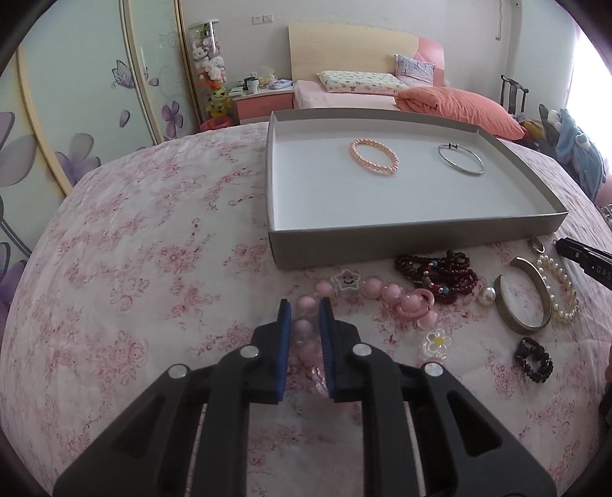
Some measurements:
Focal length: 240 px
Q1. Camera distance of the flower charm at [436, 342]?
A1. 113 mm.

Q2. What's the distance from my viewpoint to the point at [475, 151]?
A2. 263 mm.

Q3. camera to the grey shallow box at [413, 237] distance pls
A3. 132 mm.

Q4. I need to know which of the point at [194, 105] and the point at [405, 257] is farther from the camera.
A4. The point at [194, 105].

